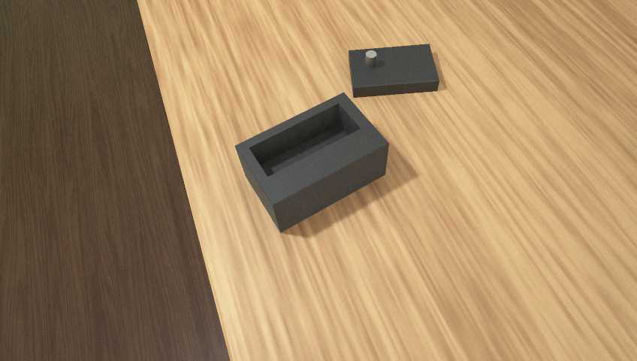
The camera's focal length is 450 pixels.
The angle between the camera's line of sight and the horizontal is 57 deg.
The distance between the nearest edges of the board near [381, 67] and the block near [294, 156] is 1.1 inches.
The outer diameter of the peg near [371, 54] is 0.3 inches.
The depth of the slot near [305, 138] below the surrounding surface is 0.9 inches.
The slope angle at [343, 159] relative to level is 0 deg.
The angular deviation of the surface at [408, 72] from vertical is 90 deg.
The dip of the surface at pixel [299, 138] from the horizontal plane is 90 deg.
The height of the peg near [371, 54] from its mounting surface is 0.5 inches.
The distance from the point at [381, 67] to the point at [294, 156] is 4.2 inches.
